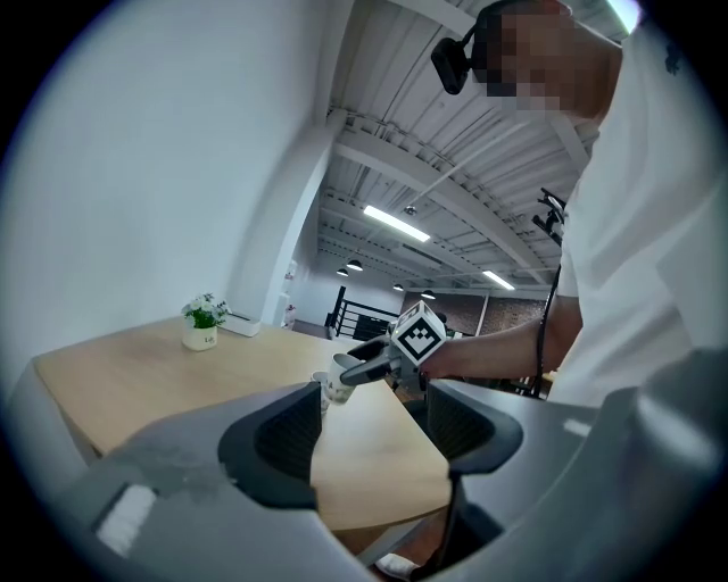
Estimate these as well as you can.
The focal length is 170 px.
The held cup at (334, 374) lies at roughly 28.3 centimetres from the camera.
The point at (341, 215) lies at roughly 347.6 centimetres from the camera.
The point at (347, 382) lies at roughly 26.6 centimetres from the camera.
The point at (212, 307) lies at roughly 43.4 centimetres from the camera.
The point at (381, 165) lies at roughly 171.6 centimetres from the camera.
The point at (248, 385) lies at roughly 38.5 centimetres from the camera.
